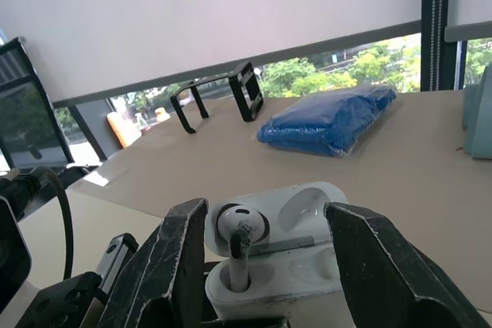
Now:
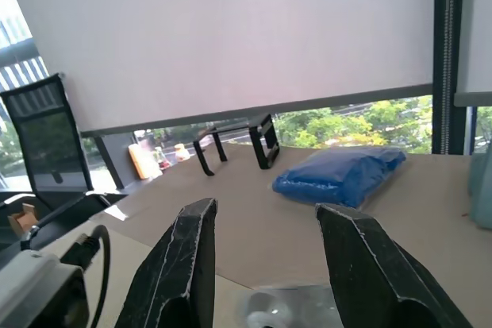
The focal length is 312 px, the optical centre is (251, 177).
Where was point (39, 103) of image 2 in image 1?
[4, 74]
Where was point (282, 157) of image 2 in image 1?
[266, 108]
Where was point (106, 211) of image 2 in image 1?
[85, 178]
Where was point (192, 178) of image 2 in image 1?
[173, 137]
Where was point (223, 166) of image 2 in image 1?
[205, 122]
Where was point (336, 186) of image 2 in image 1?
[324, 128]
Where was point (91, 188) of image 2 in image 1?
[71, 160]
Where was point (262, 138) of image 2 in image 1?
[244, 90]
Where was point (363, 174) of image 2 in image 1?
[352, 114]
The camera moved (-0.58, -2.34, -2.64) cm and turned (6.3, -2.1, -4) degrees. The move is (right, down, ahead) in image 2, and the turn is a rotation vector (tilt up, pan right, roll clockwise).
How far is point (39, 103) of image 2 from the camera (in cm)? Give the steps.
Match in image 1: (4, 74)
Lens distortion: too large to triangulate
Estimated depth: about 113.8 cm
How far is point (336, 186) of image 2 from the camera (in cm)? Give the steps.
Match in image 1: (324, 128)
Lens distortion: small
Without the rotation = (324, 128) rotated by (-6.3, 2.1, 4) degrees = (337, 168)
Parallax in y = 168 - 186 = -18 px
Pixels from centre = 168 - 177 = -9 px
Depth = (focal length * move down - pixels from centre * move ahead) / parallax = (312 * (-2.34) - (-9) * (-2.64)) / (-18) = (-730.08 - 23.76) / (-18) = -753.84 / (-18) = 41.9 cm
